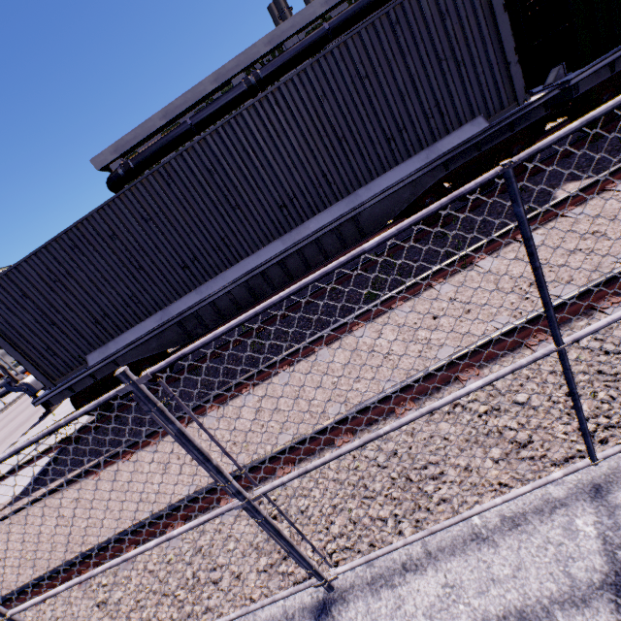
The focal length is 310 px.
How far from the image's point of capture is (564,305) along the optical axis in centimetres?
307

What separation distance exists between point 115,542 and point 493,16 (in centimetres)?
996

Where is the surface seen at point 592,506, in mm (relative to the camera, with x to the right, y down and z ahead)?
(1809, 1254, 1992)

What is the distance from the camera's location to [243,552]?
289 centimetres

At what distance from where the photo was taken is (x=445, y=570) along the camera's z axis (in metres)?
2.11

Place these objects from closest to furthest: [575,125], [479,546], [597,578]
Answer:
[575,125] → [597,578] → [479,546]

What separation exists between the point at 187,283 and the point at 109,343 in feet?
7.92

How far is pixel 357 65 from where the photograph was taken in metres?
5.70

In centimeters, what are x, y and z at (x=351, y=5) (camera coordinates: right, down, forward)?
(244, -1804, 1836)

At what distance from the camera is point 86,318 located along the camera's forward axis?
7.13 m

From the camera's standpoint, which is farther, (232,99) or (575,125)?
(232,99)

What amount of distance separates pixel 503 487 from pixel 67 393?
9.23 m

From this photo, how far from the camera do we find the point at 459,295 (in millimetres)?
4453

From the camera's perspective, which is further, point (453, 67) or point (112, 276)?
point (112, 276)

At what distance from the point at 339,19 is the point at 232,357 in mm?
21694

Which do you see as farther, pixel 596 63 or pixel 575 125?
pixel 596 63

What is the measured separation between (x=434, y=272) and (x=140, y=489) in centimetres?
561

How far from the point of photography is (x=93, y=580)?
351cm

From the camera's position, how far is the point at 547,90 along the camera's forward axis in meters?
5.89

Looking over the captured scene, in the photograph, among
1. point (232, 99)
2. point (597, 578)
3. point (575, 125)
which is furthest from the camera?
point (232, 99)

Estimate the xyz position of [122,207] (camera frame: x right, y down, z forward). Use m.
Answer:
(-3.81, -2.10, 6.30)

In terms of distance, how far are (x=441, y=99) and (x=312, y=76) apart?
251cm

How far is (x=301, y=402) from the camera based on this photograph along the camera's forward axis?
431cm
